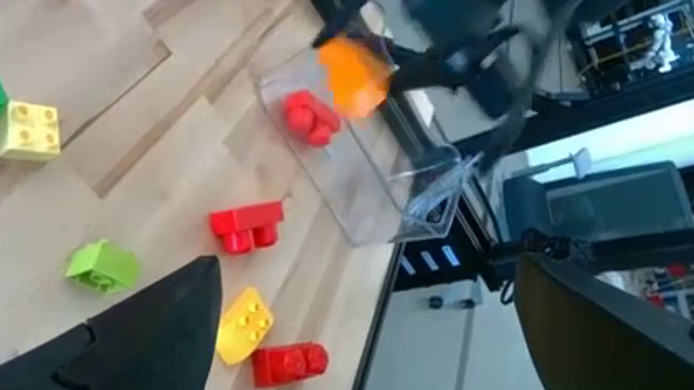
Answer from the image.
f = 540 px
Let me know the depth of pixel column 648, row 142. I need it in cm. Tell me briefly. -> The estimated depth of pixel column 648, row 142 from the camera is 365.5 cm.
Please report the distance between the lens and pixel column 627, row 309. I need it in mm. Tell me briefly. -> The camera sees pixel column 627, row 309 at a depth of 81 mm.
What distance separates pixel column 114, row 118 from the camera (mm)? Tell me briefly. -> The depth of pixel column 114, row 118 is 402 mm.
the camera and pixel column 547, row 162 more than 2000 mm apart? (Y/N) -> Y
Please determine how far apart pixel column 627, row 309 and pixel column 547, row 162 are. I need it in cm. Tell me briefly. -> The distance of pixel column 627, row 309 from pixel column 547, row 162 is about 286.1 cm.
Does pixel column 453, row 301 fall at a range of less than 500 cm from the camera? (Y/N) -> Y
